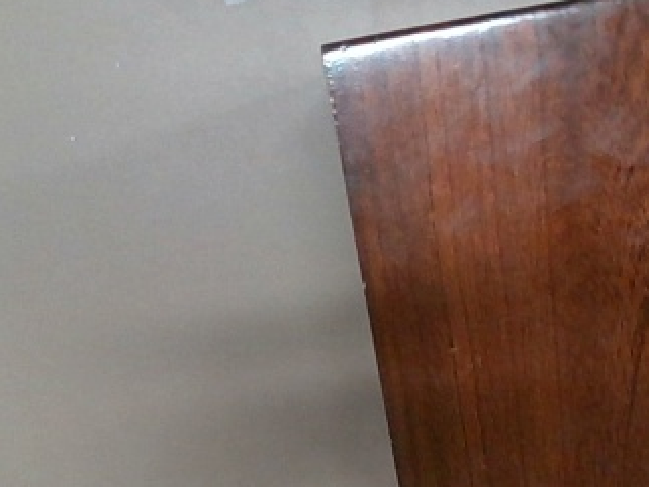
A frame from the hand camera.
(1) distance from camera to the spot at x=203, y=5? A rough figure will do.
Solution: Approximately 56 centimeters
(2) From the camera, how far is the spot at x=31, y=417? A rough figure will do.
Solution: Approximately 61 centimeters
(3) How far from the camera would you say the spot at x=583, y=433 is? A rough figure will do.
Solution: Approximately 38 centimeters
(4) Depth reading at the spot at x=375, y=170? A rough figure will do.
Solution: Approximately 36 centimeters
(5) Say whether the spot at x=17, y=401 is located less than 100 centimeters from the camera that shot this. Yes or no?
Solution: Yes
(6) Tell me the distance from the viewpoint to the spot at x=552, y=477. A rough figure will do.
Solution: Approximately 38 centimeters
